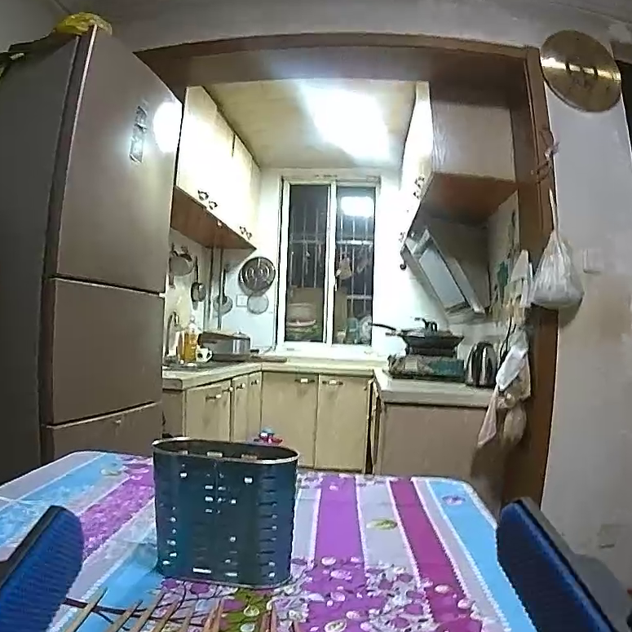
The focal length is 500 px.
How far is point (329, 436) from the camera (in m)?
3.437
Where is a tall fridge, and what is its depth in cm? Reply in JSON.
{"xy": [64, 175], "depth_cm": 104.6}
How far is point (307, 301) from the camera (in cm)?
396.6
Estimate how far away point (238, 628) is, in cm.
40.6
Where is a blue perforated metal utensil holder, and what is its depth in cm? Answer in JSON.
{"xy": [227, 499], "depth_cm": 47.5}
